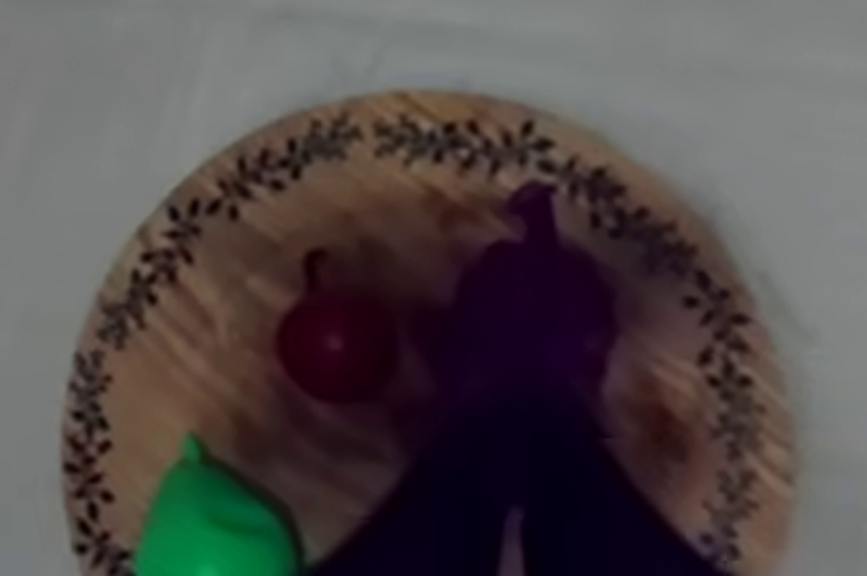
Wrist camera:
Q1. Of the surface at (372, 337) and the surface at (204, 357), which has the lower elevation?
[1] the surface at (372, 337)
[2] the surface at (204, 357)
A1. 2

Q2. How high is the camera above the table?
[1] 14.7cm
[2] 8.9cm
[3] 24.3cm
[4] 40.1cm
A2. 4

